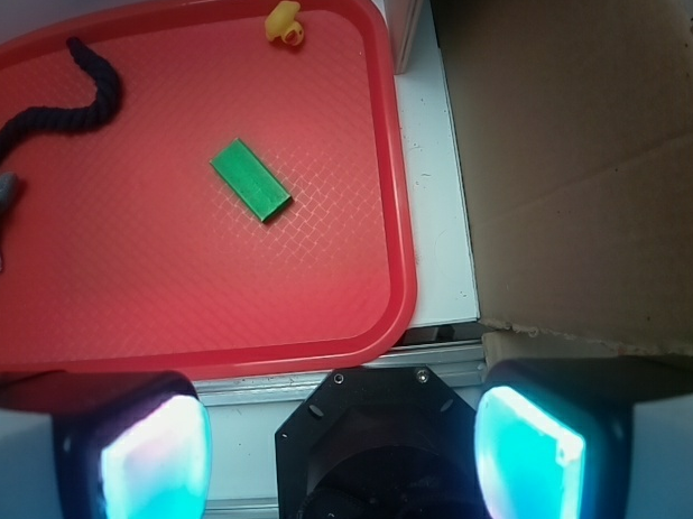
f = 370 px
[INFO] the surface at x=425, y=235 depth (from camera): 30.6cm
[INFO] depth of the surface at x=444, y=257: 30.5cm
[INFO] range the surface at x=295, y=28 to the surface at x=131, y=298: 27.0cm
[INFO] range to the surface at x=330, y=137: 31.5cm
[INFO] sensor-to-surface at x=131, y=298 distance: 30.2cm
